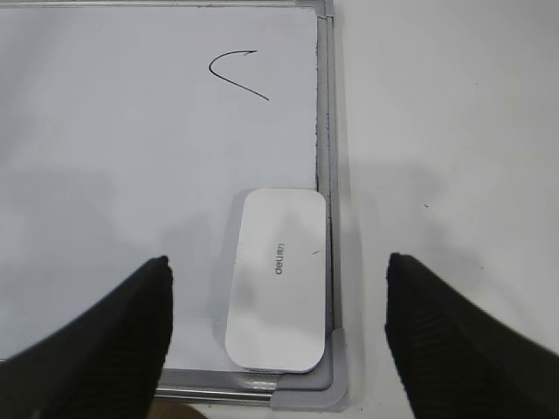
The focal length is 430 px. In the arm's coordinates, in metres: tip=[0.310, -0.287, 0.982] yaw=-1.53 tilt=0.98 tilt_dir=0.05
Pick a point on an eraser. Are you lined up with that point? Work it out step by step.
Eraser: at (277, 281)
Where the gripper would land if lowered straight down: (276, 380)
Error right in the picture: about 0.001 m
Error up in the picture: about 0.056 m
Picture right, in the arm's axes = (cos(yaw), sin(yaw)) = (cos(-1.53), sin(-1.53)) = (0.041, -0.999)
Picture up, in the arm's axes = (-sin(yaw), cos(yaw)) = (0.999, 0.041)
Move = error right * picture right + error up * picture up = 0.001 * (0.041, -0.999) + 0.056 * (0.999, 0.041) = (0.056, 0.001) m
New position = tip + move = (0.310, -0.287) + (0.056, 0.001) = (0.366, -0.286) m
Distance to move = sqrt(0.056^2 + 0.001^2) = 0.056 m
Lined up (within 0.02 m)? 0.056 >= 0.02, so no
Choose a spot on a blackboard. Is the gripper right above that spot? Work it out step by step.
Blackboard: at (323, 131)
Where the gripper would land if lowered straight down: (276, 380)
Error right in the picture: about 0.048 m
Error up in the picture: about 0.217 m
Picture right, in the arm's axes = (cos(yaw), sin(yaw)) = (cos(-1.53), sin(-1.53)) = (0.041, -0.999)
Picture up, in the arm's axes = (-sin(yaw), cos(yaw)) = (0.999, 0.041)
Move = error right * picture right + error up * picture up = 0.048 * (0.041, -0.999) + 0.217 * (0.999, 0.041) = (0.219, -0.039) m
New position = tip + move = (0.310, -0.287) + (0.219, -0.039) = (0.529, -0.326) m
Distance to move = sqrt(0.219^2 + (-0.039)^2) = 0.222 m
Lined up (within 0.02 m)? 0.222 >= 0.02, so no
